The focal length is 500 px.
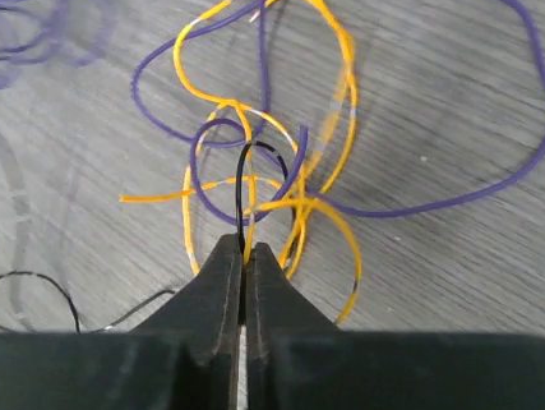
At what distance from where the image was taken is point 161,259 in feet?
0.65

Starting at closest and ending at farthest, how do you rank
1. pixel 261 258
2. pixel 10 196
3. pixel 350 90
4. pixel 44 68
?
pixel 261 258 → pixel 350 90 → pixel 44 68 → pixel 10 196

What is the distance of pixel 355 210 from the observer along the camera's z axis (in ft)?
0.52

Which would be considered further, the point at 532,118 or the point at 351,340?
the point at 532,118

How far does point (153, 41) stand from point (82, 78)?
0.132 feet

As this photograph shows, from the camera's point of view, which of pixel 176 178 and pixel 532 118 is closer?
pixel 532 118

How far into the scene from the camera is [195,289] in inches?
4.03

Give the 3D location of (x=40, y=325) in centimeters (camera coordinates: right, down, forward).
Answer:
(-11.4, 5.9, 24.2)

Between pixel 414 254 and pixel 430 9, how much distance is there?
0.07 metres

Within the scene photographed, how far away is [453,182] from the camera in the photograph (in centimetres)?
14.4

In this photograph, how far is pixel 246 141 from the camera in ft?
0.56

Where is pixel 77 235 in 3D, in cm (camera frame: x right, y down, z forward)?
(-8.7, 1.4, 21.9)

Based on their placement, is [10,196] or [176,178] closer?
[176,178]

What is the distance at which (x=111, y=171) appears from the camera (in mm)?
203

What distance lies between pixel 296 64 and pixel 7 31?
0.472ft

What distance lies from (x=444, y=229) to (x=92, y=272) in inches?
5.88

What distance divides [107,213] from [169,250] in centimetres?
3.4

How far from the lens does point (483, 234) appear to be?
5.65 inches

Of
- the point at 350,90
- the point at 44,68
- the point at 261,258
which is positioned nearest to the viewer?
the point at 261,258

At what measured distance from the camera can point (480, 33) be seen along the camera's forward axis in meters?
0.13

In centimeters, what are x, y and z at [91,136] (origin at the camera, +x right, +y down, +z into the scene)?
(-7.6, -2.9, 20.5)

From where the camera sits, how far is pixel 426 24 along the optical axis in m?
0.14

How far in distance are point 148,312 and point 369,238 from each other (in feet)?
0.33
